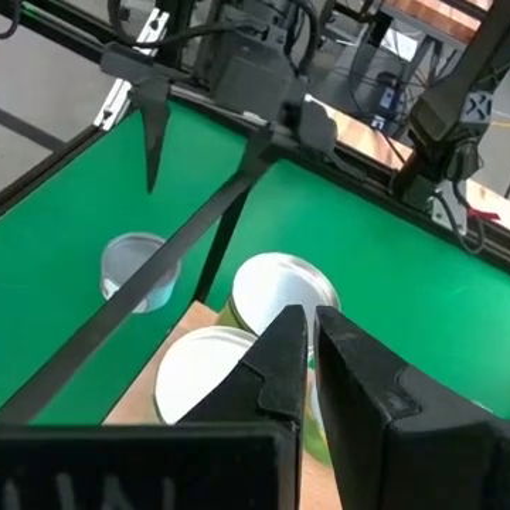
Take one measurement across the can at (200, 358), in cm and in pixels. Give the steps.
True size ≈ 5.6 cm
Edge pixels: (154, 405), (232, 327)
Size in the image = sqrt((232 - 154)^2 + (405 - 327)^2) = 110 px
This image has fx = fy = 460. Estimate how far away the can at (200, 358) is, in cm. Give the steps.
Depth = focal length * true size / size in the image = 460 * 5.6 / 110 = 23.4 cm
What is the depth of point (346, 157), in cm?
63.1
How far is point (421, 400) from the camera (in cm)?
6.3
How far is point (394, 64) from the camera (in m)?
2.663
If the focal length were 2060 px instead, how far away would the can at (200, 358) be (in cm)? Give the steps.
Depth = focal length * true size / size in the image = 2060 * 5.6 / 110 = 104.9 cm
